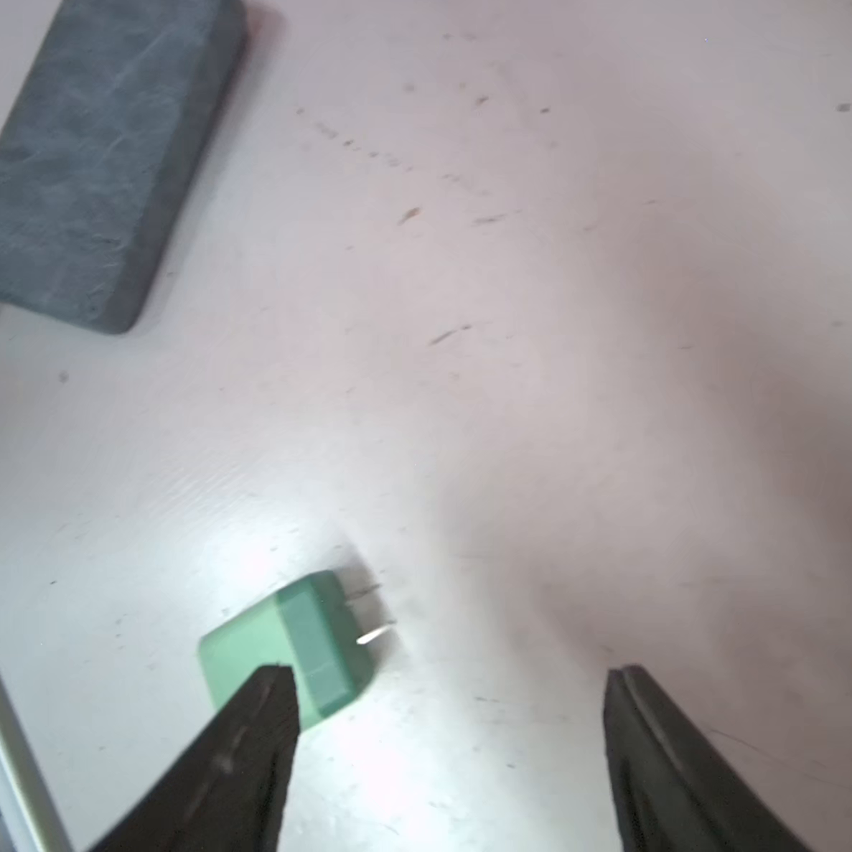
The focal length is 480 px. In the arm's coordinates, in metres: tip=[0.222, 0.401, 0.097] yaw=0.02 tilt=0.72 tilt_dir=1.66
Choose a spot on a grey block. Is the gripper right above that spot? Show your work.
Grey block: at (82, 186)
Going straight down, the gripper lands at: (478, 632)
Offset right in the image: about -0.165 m
Offset up in the image: about 0.161 m
Image right, in the arm's axes = (cos(yaw), sin(yaw)) = (cos(0.02), sin(0.02)) = (1.000, 0.020)
Image up, in the arm's axes = (-sin(yaw), cos(yaw)) = (-0.020, 1.000)
Move = offset right * image right + offset up * image up = -0.165 * (1.000, 0.020) + 0.161 * (-0.020, 1.000) = (-0.168, 0.158) m
New position = tip + move = (0.222, 0.401) + (-0.168, 0.158) = (0.054, 0.559) m
Distance to move = sqrt((-0.168)^2 + 0.158^2) = 0.231 m
Lined up (within 0.02 m)? 0.231 >= 0.02, so no
